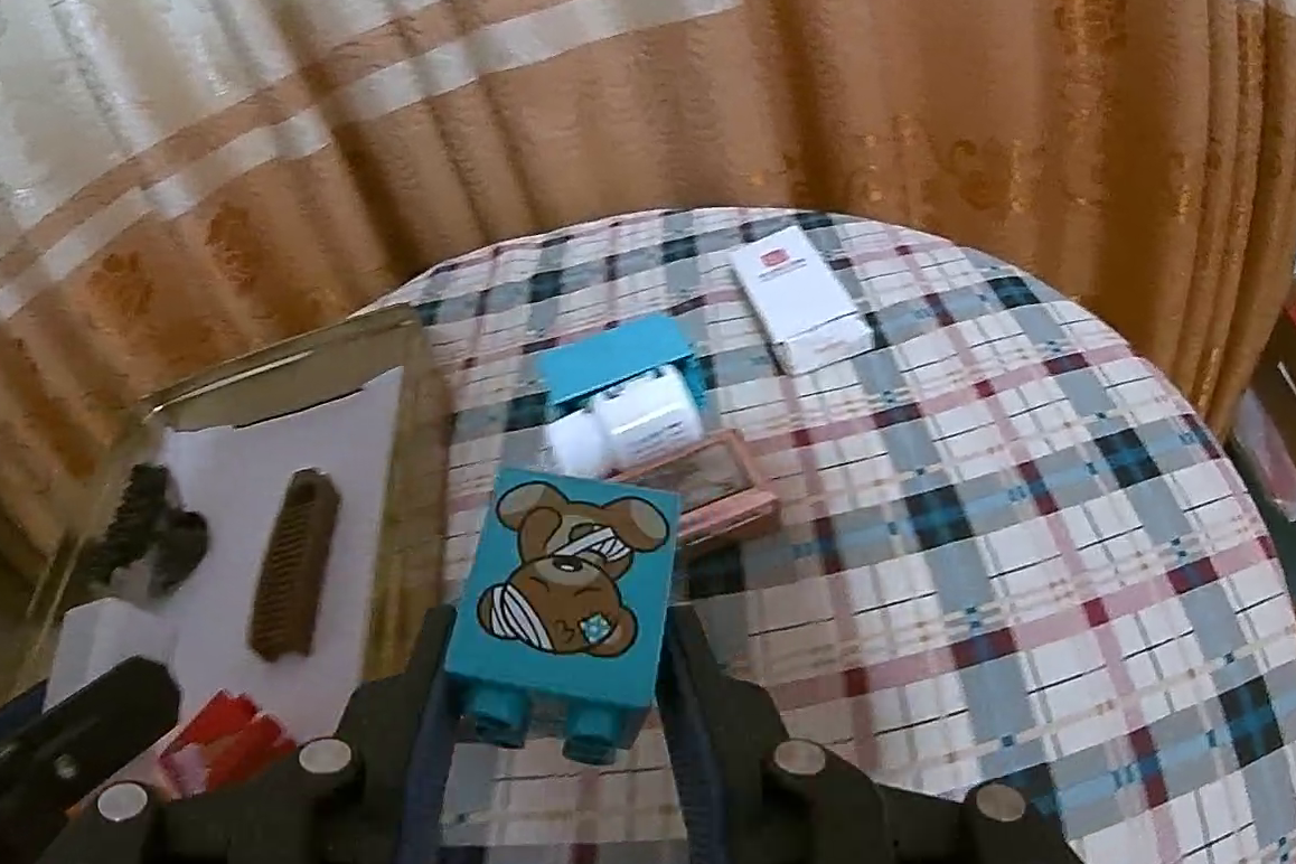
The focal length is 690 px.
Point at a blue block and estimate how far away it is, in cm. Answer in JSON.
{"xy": [556, 638], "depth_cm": 9.9}
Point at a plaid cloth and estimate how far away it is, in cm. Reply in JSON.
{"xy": [1023, 573], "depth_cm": 18.3}
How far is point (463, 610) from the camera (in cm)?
10.2
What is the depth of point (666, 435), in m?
0.258
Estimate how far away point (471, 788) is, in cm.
20.2
